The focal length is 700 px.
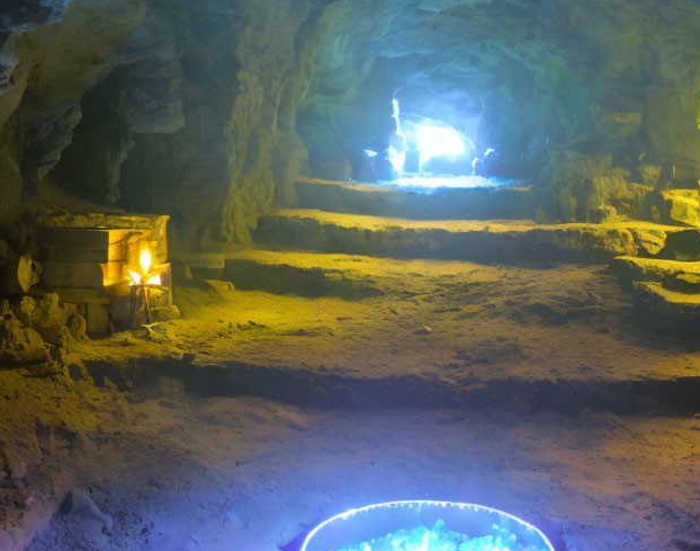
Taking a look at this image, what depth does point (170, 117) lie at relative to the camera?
8.59m

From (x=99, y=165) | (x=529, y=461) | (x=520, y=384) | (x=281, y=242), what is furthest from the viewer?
(x=281, y=242)

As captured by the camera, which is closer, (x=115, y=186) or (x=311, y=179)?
(x=115, y=186)

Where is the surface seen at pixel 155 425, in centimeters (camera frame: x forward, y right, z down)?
(548, -146, 113)

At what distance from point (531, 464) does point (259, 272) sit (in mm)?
5114

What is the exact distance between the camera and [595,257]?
9.25 m

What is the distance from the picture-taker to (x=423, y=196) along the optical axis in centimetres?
1196

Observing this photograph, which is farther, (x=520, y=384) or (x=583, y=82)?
(x=583, y=82)

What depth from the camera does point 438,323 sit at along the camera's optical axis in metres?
7.68

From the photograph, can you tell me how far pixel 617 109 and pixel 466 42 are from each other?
429cm

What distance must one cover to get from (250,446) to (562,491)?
2250mm

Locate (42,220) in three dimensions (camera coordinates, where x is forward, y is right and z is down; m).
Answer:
(6.94, -2.94, -0.53)

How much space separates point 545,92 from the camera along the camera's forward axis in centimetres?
1434

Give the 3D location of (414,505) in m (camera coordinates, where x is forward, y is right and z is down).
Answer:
(3.92, 0.36, 1.26)

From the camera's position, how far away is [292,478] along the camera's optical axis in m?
4.87

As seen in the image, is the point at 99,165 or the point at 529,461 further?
the point at 99,165

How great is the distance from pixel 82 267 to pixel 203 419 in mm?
2074

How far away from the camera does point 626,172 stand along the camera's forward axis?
11409 millimetres

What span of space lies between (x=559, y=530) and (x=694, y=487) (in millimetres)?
1099

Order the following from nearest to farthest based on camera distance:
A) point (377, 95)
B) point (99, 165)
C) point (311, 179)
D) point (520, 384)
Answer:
point (520, 384), point (99, 165), point (311, 179), point (377, 95)

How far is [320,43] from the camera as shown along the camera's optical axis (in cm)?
1149

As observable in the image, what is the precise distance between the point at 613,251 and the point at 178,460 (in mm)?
6586

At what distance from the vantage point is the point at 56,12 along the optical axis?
423cm
